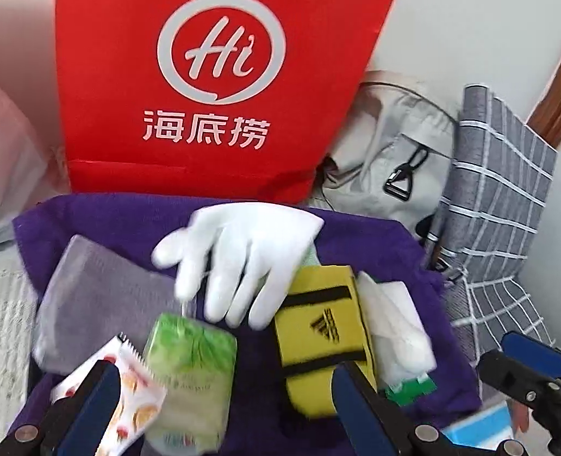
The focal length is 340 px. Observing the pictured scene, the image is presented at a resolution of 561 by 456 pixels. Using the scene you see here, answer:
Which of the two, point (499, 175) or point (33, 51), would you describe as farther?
point (499, 175)

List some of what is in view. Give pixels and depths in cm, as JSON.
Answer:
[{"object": "towel", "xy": [442, 369], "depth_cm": 25.6}, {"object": "glove", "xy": [247, 258], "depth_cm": 23.1}, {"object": "paper bag", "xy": [209, 62], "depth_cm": 20.4}, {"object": "pouch", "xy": [321, 341], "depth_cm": 21.0}]

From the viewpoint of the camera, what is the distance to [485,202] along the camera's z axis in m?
0.291

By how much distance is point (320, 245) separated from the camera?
317 millimetres

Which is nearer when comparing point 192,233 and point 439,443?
point 439,443

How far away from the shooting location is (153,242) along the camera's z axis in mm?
247

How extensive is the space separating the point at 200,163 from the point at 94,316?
147 mm

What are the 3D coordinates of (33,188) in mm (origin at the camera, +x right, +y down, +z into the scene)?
(-201, -41, 222)

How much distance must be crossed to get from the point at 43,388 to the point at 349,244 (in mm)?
286

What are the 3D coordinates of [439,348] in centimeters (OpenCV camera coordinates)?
(15.0, 10.3, 26.8)

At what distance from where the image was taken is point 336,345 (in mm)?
208

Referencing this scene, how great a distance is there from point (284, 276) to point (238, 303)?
36 mm

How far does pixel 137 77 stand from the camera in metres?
0.197

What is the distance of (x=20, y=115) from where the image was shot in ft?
0.627

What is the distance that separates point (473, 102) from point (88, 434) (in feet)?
1.200

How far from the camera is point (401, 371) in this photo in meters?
0.221

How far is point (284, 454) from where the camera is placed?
0.181m

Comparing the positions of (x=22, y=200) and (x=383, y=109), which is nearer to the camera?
(x=22, y=200)
